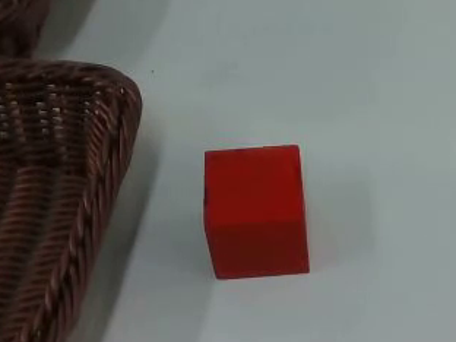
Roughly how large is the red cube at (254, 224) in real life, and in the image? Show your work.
Real span ≈ 6.5 cm
Edge pixels: (249, 149), (258, 275)
Span in the image = sqrt((258 - 249)^2 + (275 - 149)^2) = 126 px
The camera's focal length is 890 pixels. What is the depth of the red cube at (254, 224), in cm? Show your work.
Distance = focal length * real span / span in the image = 890 * 6.5 / 126 = 45.9 cm
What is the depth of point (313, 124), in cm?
53.6
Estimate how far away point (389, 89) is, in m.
0.552
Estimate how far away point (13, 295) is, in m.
0.451
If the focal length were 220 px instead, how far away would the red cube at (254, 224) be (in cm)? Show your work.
Distance = focal length * real span / span in the image = 220 * 6.5 / 126 = 11.3 cm
